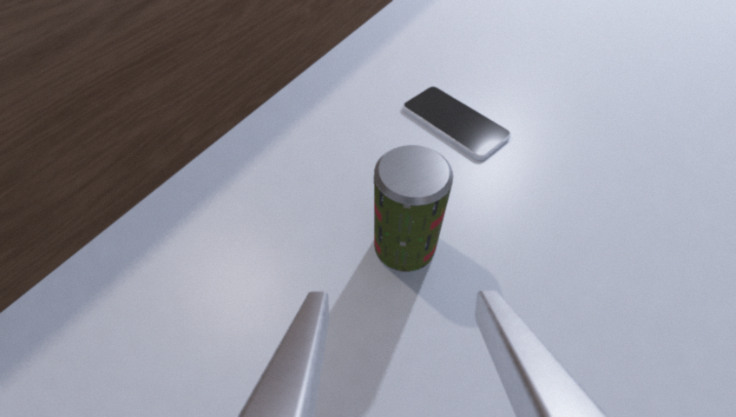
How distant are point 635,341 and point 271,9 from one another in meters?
0.805

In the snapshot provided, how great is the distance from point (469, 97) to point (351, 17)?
60.4 cm

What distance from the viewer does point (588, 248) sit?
41.2 centimetres

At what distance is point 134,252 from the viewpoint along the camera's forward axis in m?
0.417

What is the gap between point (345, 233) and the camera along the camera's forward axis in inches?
16.84

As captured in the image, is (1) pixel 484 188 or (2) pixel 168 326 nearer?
(2) pixel 168 326

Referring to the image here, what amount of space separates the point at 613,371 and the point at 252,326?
1.076 feet

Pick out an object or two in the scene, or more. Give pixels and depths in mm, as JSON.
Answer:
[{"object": "can", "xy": [410, 205], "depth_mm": 304}, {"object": "phone", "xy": [456, 122], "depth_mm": 520}]

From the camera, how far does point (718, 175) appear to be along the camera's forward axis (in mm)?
470

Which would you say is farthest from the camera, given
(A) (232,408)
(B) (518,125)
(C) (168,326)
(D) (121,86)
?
(D) (121,86)

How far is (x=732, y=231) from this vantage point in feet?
1.385

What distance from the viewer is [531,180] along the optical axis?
470 millimetres

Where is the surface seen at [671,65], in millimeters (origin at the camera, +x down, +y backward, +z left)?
(-224, -605, -475)

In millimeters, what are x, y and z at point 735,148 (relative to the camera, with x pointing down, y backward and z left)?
(-76, -496, -472)

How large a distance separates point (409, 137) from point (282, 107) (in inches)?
7.49

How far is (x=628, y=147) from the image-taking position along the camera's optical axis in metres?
0.500

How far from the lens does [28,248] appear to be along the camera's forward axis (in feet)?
1.916

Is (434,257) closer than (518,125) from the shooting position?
Yes
